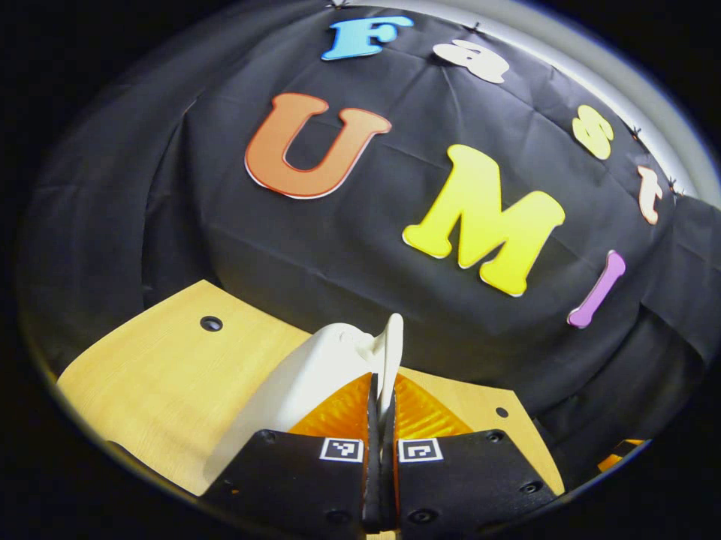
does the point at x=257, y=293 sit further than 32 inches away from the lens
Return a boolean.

False

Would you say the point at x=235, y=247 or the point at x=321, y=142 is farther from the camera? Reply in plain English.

Of the point at x=235, y=247 and the point at x=321, y=142, the more distant from the viewpoint is the point at x=235, y=247.

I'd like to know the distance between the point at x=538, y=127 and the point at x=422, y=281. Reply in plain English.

The distance of the point at x=538, y=127 from the point at x=422, y=281 is about 22 inches.

